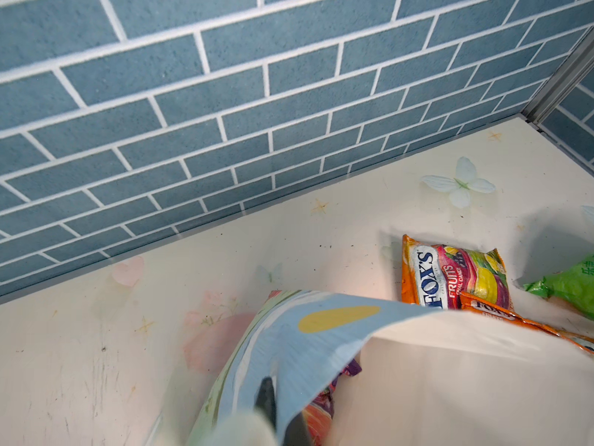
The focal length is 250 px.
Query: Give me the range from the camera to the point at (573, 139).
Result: Roughly 0.579 m.
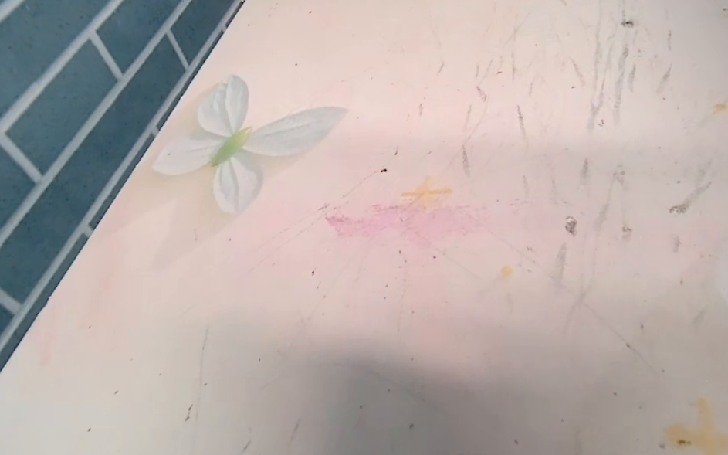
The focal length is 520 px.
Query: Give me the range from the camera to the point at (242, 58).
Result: Roughly 0.361 m.
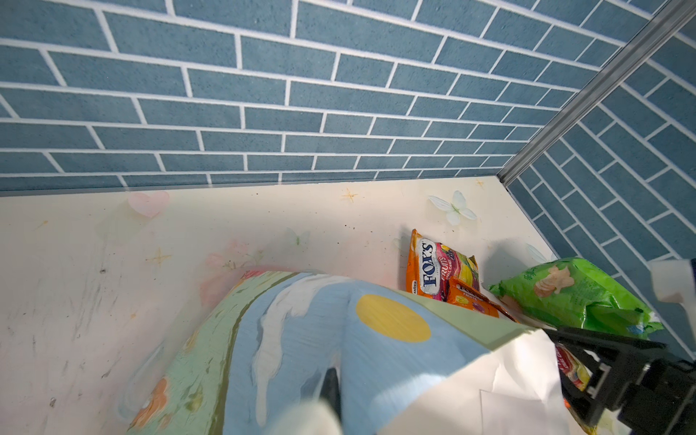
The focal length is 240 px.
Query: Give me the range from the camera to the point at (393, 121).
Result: Roughly 0.448 m.
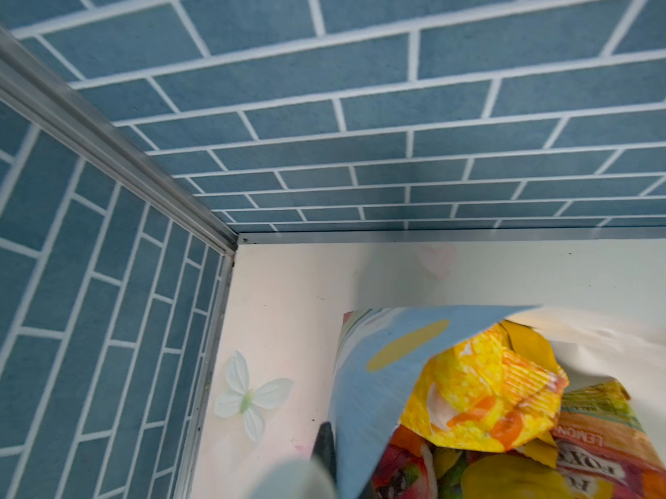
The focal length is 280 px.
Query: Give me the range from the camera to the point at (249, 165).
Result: Roughly 0.341 m.
